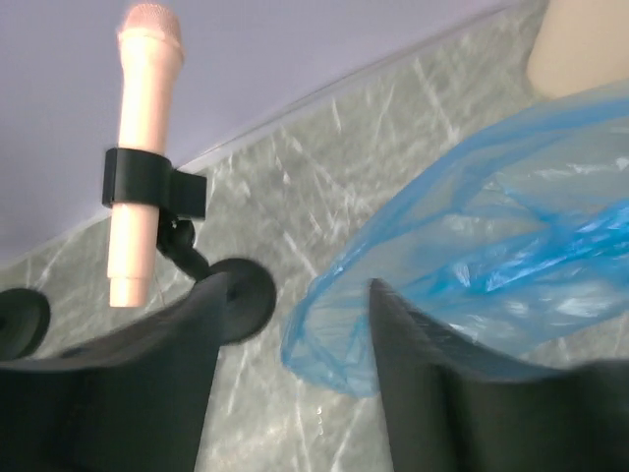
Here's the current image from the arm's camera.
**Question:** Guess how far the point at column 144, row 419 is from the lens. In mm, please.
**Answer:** Around 75 mm.

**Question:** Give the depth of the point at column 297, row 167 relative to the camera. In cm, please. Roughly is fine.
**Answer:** Around 56 cm.

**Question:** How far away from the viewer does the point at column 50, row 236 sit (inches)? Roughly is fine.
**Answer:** Maybe 23 in.

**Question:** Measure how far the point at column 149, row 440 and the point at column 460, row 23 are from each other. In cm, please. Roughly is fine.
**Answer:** I get 74 cm.

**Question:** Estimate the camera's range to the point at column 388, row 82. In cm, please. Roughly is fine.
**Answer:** Roughly 60 cm from the viewpoint.

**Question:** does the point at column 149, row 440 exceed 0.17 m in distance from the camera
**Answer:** nope

